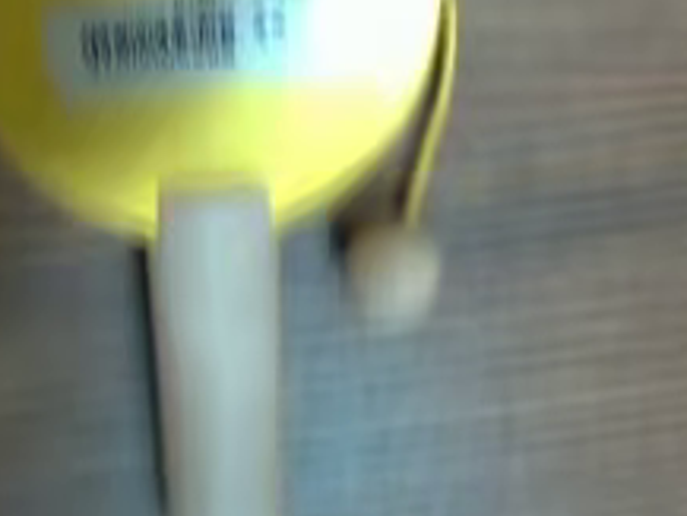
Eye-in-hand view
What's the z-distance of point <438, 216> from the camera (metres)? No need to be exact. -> 0.13 metres
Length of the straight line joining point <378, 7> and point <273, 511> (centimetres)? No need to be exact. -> 6 centimetres
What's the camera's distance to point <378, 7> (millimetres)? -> 107 millimetres
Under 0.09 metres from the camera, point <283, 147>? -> no
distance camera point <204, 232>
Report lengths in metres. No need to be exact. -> 0.11 metres
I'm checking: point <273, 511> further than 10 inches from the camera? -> no
